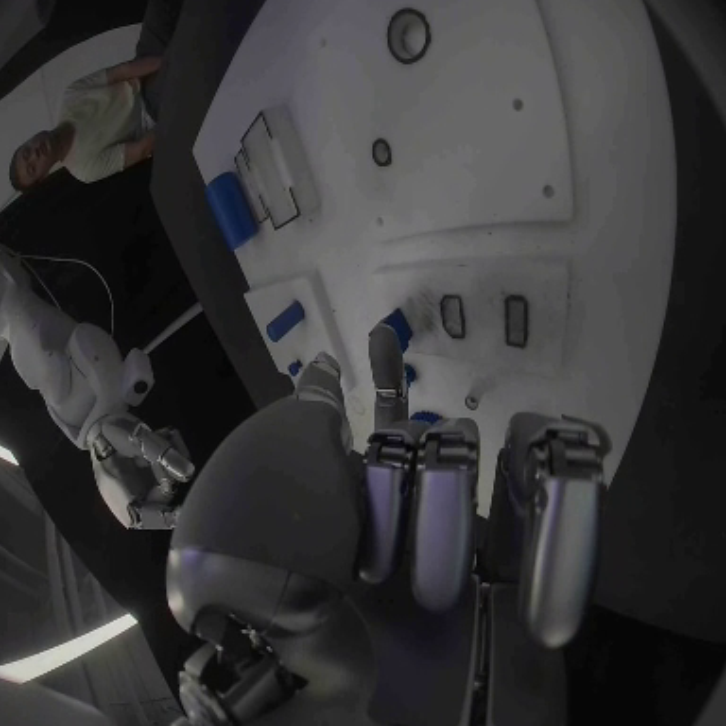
Please report the distance between the lens and the point at column 475, row 392. (in millimeters) No need to be exact. Don't use digits.
One hundred seventy-six millimetres.
Say how far the point at column 269, row 267 is from the point at column 320, row 169. (in millimeters) No need to be exact. Don't use digits.
One hundred thirty-two millimetres.
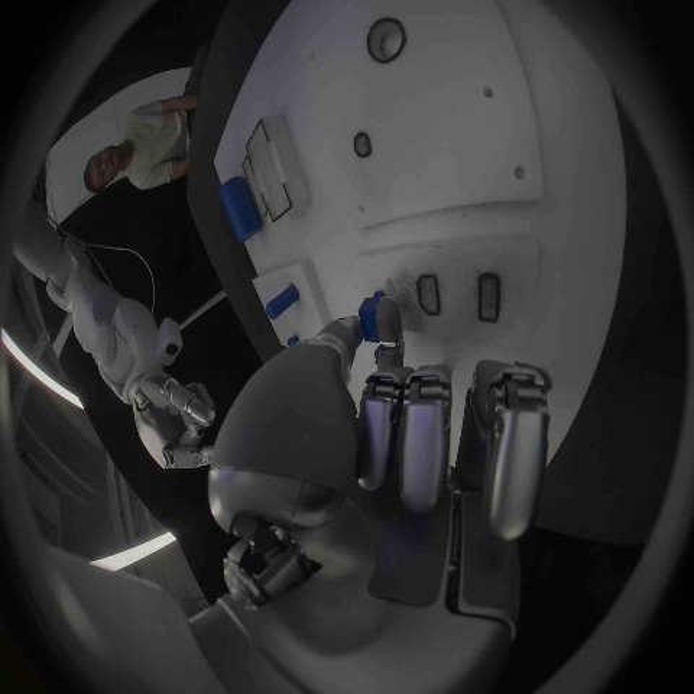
Please report the distance between the lens and the point at column 282, row 268. (in millimeters) No need to be exact. Don't use digits.
Two hundred fourteen millimetres.
Say how far the point at column 282, row 268 is from the point at column 239, row 151. (in millimeters) No need to be exact. Don't use digits.
One hundred thirty-one millimetres.
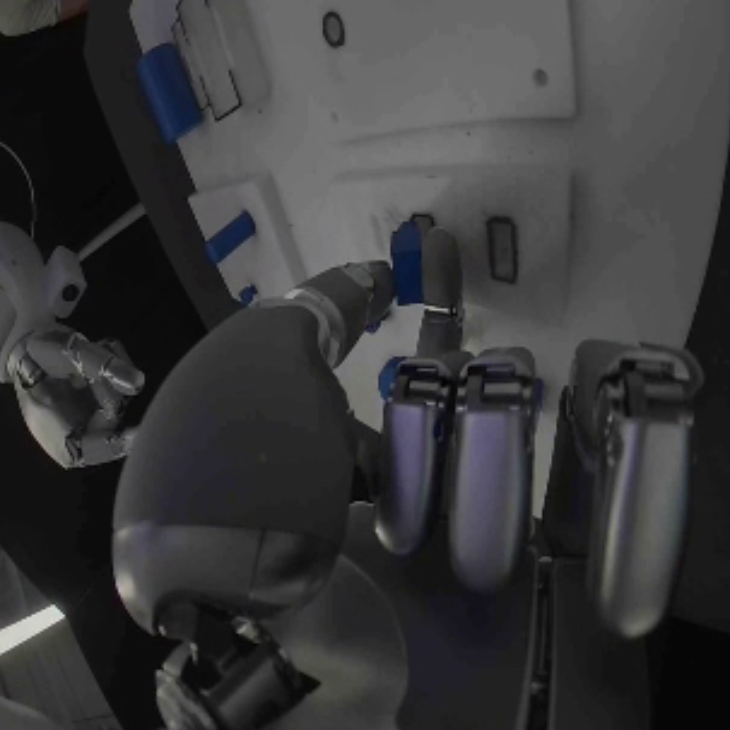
Please report the distance between the lens and the point at column 586, row 78. (in millimeters) No need to be exact. Don't use digits.
Seventy millimetres.
Say how far the point at column 386, row 3 is from the point at column 304, row 222. (in millimeters) No need to be exact. Don't use digits.
One hundred thirty-seven millimetres.
